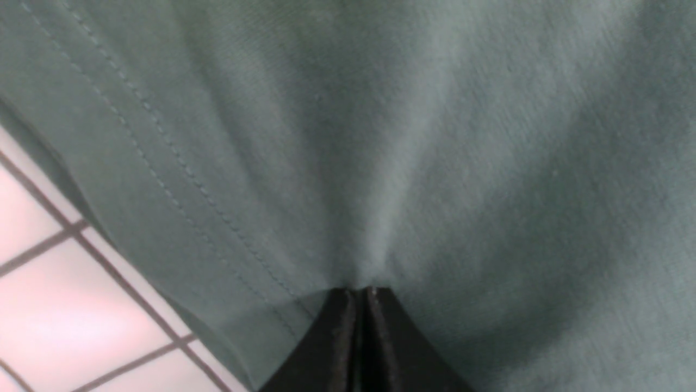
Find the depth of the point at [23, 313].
Approx. 12.0 centimetres
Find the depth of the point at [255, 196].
Approx. 10.2 centimetres
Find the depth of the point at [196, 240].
Approx. 10.5 centimetres
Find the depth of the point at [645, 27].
Approx. 8.7 centimetres
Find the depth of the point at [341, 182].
Approx. 9.9 centimetres
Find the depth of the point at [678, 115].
Approx. 9.0 centimetres
